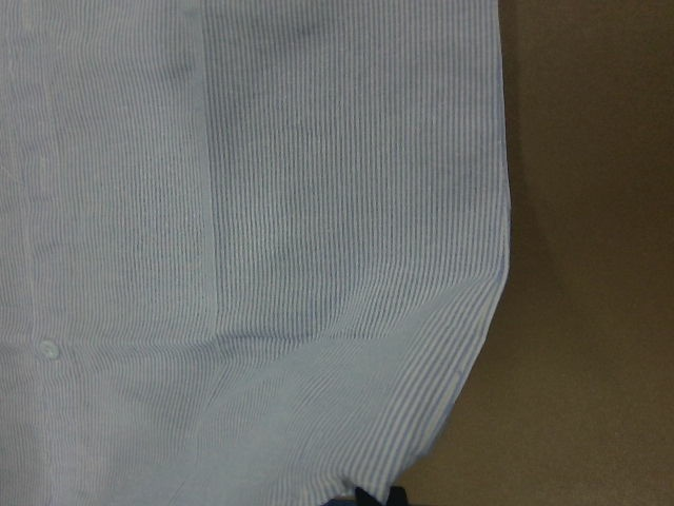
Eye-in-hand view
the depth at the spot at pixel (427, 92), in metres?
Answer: Around 0.237 m.
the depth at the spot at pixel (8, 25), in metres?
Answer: Around 0.289 m.
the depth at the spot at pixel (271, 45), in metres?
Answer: Around 0.254 m.
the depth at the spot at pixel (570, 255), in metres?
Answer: Around 0.233 m.
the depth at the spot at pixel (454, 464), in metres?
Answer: Around 0.256 m.
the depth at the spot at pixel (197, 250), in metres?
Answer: Around 0.273 m.
